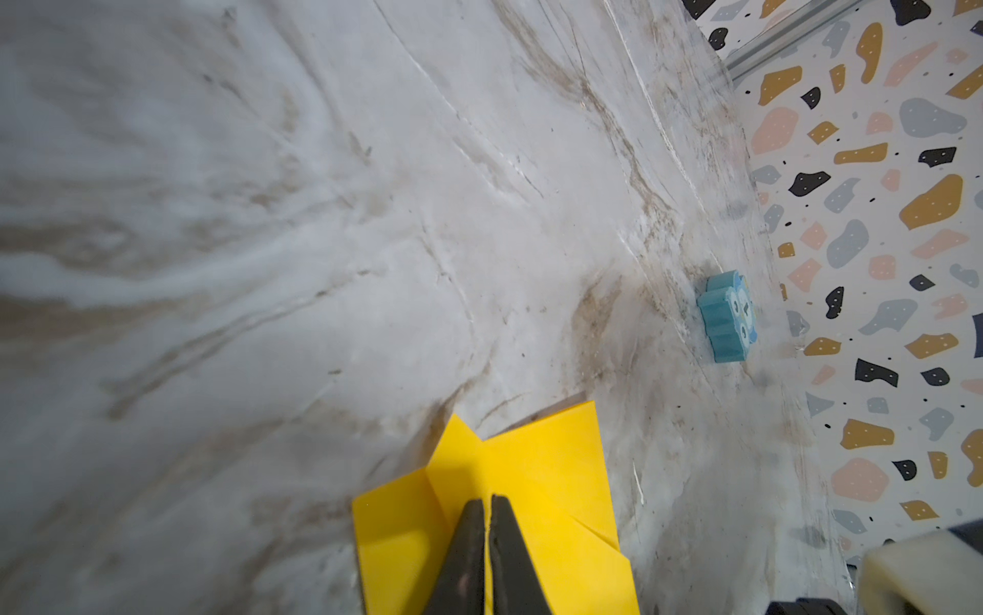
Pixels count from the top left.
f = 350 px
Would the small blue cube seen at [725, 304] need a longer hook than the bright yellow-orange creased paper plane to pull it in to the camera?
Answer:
Yes.
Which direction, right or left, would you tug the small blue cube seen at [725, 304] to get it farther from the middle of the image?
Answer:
Right.
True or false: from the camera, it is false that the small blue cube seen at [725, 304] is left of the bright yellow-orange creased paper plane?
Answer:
True.
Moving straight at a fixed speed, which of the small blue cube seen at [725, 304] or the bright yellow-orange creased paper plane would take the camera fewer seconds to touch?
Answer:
The bright yellow-orange creased paper plane.
